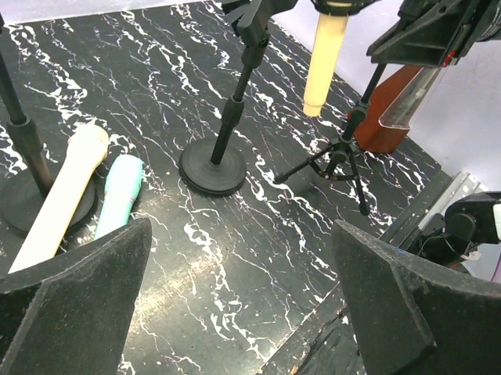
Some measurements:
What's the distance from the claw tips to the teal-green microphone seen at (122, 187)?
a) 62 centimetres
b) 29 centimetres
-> b
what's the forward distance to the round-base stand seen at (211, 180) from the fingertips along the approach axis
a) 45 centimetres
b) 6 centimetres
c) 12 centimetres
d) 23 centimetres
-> d
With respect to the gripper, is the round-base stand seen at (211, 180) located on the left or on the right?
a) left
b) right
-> a
